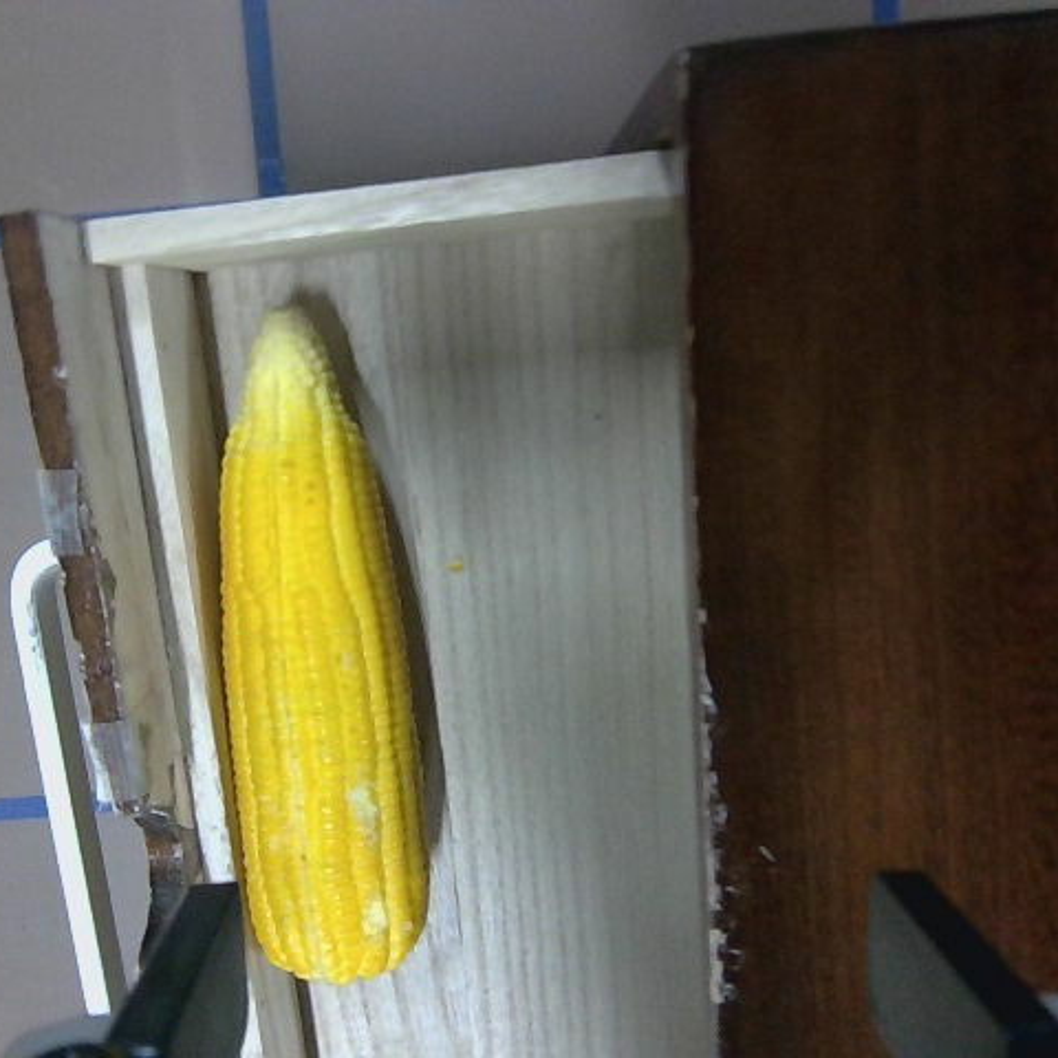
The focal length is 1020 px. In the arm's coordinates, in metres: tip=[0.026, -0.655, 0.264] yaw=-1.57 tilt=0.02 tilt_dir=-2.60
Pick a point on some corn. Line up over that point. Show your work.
Corn: at (322, 743)
Spot straight below the gripper: (509, 661)
Offset right in the picture ≈ -0.051 m
Offset up in the picture ≈ -0.010 m
Picture right, in the arm's axes = (cos(yaw), sin(yaw)) = (cos(-1.57), sin(-1.57)) = (0.001, -1.000)
Picture up, in the arm's axes = (-sin(yaw), cos(yaw)) = (1.000, 0.001)
Move = offset right × picture right + offset up × picture up = -0.051 × (0.001, -1.000) + (-0.010) × (1.000, 0.001) = (-0.010, 0.051) m
Goal = tip + move = (0.026, -0.655) + (-0.010, 0.051) = (0.016, -0.604) m
Distance to move = √((-0.010)² + 0.051²) = 0.052 m
Lined up before the move (within 0.02 m)? 0.052 ≥ 0.02, so no
